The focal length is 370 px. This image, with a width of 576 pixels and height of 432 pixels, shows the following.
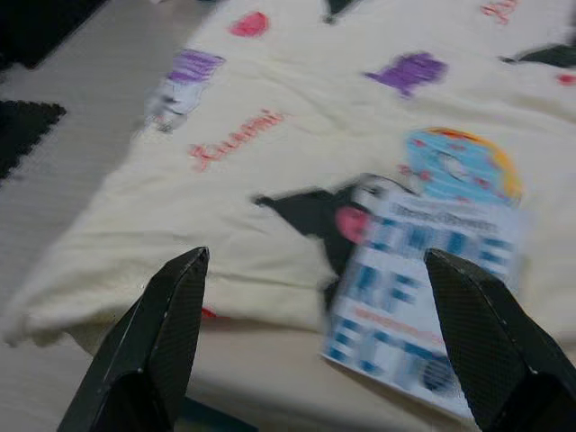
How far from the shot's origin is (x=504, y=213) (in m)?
0.357

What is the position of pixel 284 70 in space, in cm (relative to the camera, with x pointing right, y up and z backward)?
(-0.5, 22.7, -58.2)

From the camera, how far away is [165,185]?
468 millimetres

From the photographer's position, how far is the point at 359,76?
55.6 centimetres

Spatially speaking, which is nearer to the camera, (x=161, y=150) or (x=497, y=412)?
(x=497, y=412)

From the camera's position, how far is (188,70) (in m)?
0.620

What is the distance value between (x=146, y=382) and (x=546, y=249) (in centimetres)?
41.8

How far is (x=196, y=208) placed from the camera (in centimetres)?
43.4

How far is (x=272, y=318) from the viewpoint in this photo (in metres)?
0.381

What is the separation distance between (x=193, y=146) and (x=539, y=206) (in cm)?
42.2

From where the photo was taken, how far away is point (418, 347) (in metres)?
0.329

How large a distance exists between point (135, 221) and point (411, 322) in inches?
12.67

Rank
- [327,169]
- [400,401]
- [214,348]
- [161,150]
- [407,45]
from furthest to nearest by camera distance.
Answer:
[407,45] → [161,150] → [327,169] → [214,348] → [400,401]

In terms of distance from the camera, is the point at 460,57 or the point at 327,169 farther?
the point at 460,57

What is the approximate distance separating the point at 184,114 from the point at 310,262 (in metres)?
0.310

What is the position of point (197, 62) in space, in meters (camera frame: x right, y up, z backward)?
(-0.154, 0.259, -0.628)

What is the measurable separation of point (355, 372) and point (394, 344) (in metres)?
0.052

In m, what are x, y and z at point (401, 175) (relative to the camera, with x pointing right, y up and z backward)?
(0.134, 0.046, -0.438)

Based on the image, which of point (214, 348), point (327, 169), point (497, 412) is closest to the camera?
point (497, 412)

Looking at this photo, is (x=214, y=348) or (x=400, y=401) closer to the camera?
(x=400, y=401)

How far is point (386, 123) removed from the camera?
49.0 centimetres

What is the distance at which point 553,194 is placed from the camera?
0.399 metres

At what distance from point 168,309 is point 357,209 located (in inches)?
14.13
